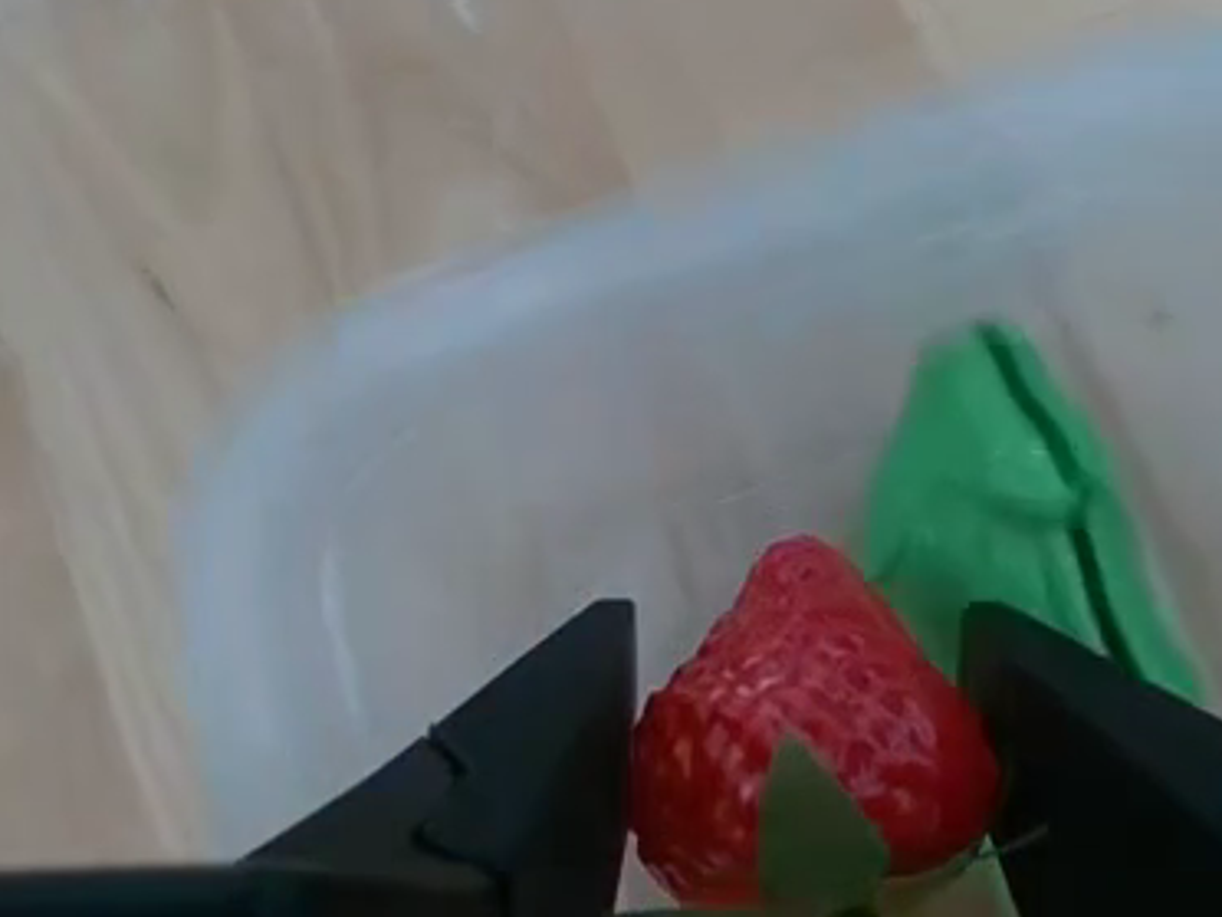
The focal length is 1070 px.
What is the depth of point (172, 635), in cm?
15.0
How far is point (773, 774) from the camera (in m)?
0.086
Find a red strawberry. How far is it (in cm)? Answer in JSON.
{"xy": [813, 672], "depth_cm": 9.2}
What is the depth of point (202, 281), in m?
0.159
